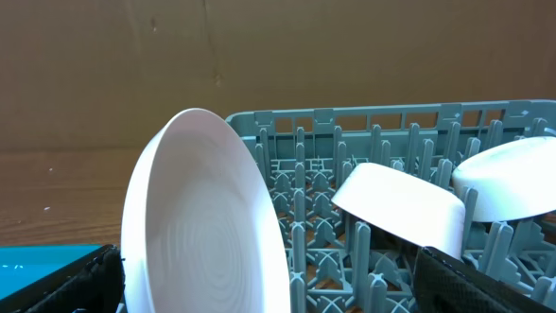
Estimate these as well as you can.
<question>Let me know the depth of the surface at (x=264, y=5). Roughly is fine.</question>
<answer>approx. 53 cm</answer>
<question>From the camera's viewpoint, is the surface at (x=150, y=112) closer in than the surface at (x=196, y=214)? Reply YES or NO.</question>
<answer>NO</answer>
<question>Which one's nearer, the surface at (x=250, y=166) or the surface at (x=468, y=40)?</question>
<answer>the surface at (x=250, y=166)</answer>
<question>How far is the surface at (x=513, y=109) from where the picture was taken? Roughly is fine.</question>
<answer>approx. 46 cm</answer>
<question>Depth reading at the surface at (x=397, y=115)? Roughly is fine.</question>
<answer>approx. 50 cm</answer>
